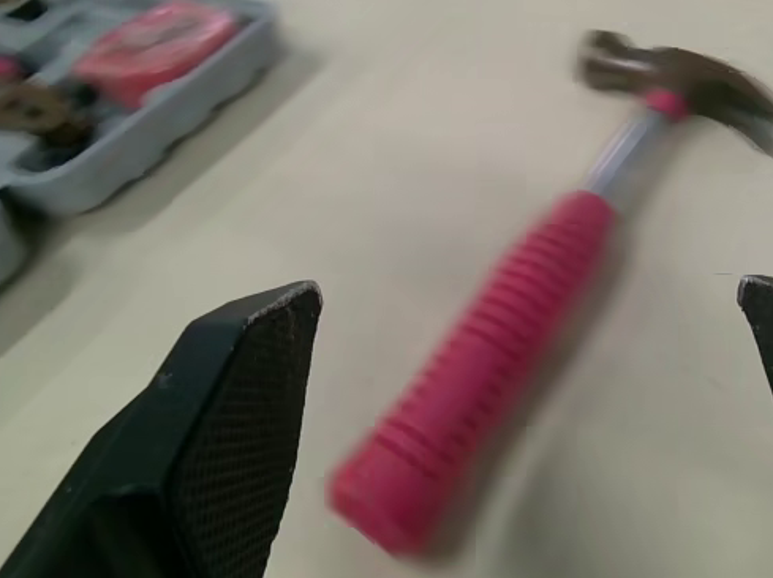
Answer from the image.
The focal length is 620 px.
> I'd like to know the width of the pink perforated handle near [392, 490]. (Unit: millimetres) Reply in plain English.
A gripper closing on the pink perforated handle near [392, 490] needs an opening of about 20 mm.
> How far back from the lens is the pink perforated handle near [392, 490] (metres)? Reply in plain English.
Looking through the camera, the pink perforated handle near [392, 490] is about 0.112 m away.
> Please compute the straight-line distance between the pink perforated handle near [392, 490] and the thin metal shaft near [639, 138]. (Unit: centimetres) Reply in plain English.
Straight-line distance, the pink perforated handle near [392, 490] to the thin metal shaft near [639, 138]: 11.9 cm.
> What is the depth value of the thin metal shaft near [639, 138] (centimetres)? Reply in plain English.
Relative to the camera, the thin metal shaft near [639, 138] sits at a depth of 17.9 cm.
